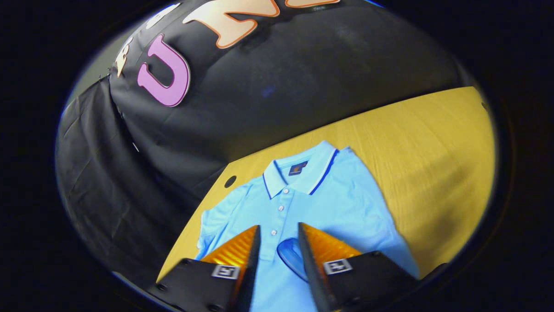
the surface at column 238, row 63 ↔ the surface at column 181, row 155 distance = 462 millimeters
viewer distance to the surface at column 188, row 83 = 324 millimeters
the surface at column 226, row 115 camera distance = 399 millimeters
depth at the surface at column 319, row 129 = 375 millimeters
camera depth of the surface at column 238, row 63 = 280 millimeters
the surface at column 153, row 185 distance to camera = 570 millimeters
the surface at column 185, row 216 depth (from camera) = 678 millimeters
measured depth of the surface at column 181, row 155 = 522 millimeters
